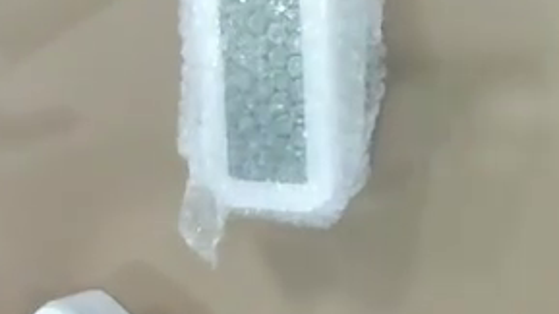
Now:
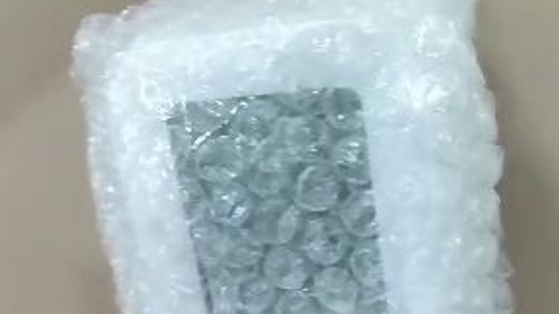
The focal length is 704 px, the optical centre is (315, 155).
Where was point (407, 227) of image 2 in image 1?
[312, 11]
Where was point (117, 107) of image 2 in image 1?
out of view
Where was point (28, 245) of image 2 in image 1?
[133, 58]
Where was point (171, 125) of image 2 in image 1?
out of view
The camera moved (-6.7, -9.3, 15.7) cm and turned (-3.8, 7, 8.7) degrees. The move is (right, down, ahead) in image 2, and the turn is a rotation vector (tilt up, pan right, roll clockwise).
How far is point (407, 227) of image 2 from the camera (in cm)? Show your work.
In image 1: (312, 11)
Lens distortion: small
Without the rotation = (312, 11) rotated by (3.8, -7, -8.7) degrees = (199, -31)
Shift in y = -31 - 227 = -258 px
Pixels from centre = -31 - 155 = -186 px
Depth = (focal length * move down - pixels from centre * move ahead) / shift = (704 * (-9.3) - (-186) * 15.7) / (-258) = (-6547.2 - (-2920.2)) / (-258) = -3627 / (-258) = 14.1 cm
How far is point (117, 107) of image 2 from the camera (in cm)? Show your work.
In image 1: out of view, so can't triangulate
Depth by eye ≈ 14.2 cm
